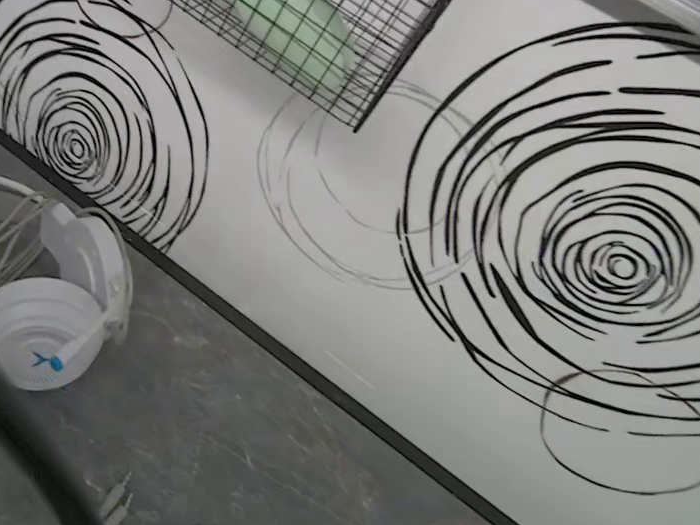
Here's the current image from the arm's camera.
1. distance camera the spot at (552, 49)
In cm, please.
54.2cm
2. Range to the white headphones at (41, 331)? In cm, please.
44.9cm
3. distance camera the spot at (261, 11)
In cm, please.
37.6cm
